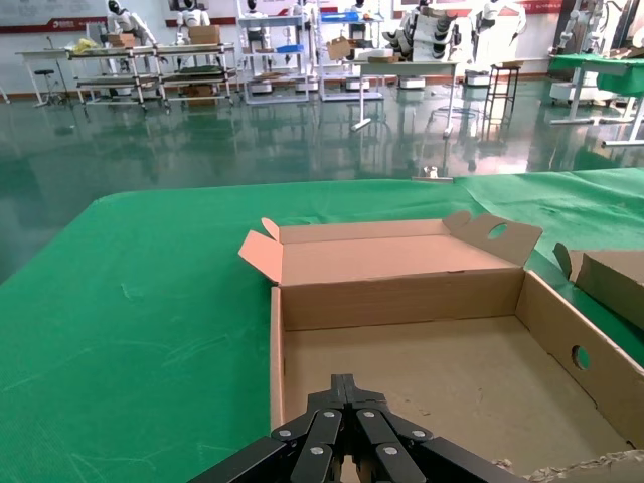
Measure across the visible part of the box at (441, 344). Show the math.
Actual size ≈ 24.9 cm
Endpoints: (271, 351), (609, 339)
Size in the image = √((609 - 271)² + (351 - 339)²) = 338 px
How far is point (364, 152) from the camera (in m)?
3.255
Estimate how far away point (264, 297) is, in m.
0.440
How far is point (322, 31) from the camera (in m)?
4.552
